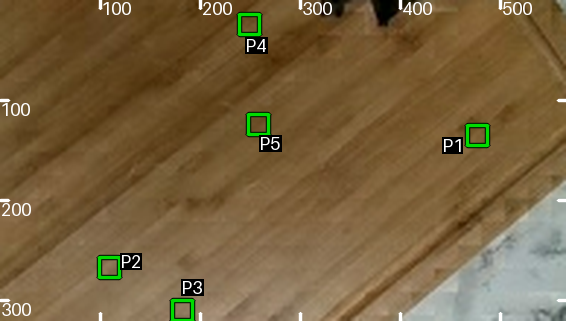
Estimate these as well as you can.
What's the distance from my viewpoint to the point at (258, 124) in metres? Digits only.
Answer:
0.464
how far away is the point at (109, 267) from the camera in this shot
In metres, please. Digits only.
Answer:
0.443
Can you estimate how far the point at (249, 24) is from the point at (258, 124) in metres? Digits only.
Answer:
0.054
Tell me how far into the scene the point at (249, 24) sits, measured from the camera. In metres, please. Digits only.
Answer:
0.474
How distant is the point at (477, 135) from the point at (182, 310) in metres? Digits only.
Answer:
0.175
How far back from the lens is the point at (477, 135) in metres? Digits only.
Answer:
0.473
